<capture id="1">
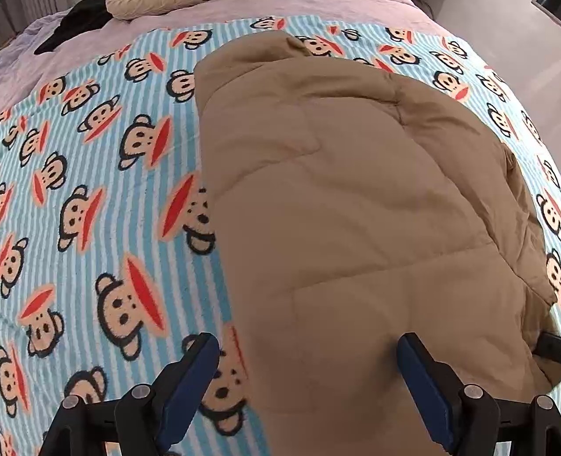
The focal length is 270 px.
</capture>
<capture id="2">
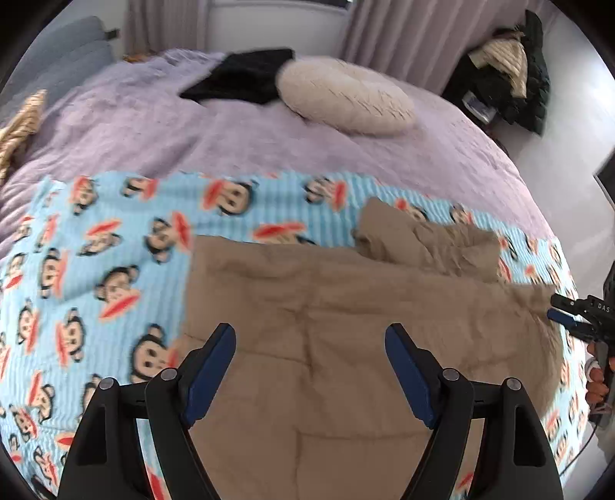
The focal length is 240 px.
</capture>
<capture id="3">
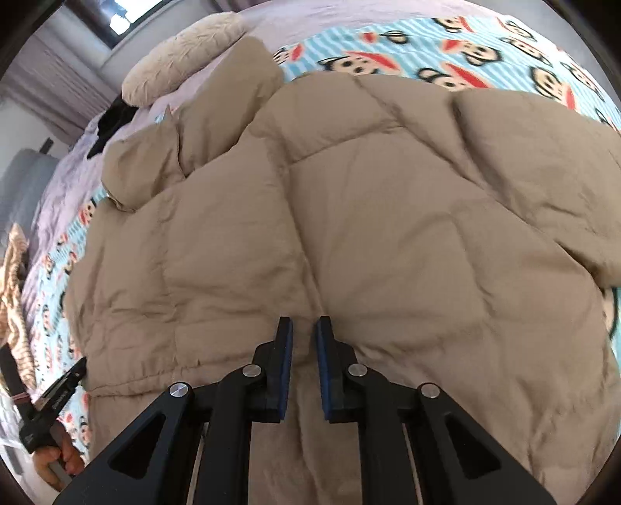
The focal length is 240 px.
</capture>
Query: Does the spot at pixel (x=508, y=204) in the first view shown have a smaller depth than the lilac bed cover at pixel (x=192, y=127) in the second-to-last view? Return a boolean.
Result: true
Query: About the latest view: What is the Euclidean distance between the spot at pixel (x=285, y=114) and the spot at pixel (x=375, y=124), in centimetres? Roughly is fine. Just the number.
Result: 6
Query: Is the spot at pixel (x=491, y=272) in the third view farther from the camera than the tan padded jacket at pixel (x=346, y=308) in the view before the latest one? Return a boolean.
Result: false
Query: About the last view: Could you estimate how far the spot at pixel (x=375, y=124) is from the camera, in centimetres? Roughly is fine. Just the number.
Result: 13
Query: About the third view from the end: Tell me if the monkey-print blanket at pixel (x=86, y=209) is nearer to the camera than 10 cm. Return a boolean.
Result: false
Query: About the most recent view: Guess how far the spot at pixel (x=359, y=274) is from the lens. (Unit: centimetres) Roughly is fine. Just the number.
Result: 11
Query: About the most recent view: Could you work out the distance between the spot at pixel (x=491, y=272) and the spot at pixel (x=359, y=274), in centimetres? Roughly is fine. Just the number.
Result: 7
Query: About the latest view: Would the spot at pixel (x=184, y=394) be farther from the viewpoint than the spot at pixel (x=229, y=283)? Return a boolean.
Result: false
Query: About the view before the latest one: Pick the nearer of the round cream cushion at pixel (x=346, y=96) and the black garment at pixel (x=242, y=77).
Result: round cream cushion
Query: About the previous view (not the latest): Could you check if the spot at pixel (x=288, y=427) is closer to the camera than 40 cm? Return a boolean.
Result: true
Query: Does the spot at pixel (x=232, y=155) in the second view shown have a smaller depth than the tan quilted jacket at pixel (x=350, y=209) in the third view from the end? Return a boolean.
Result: false
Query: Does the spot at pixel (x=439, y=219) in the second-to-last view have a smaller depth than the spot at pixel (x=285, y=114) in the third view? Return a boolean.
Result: false
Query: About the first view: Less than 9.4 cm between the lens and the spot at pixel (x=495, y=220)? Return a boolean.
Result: false
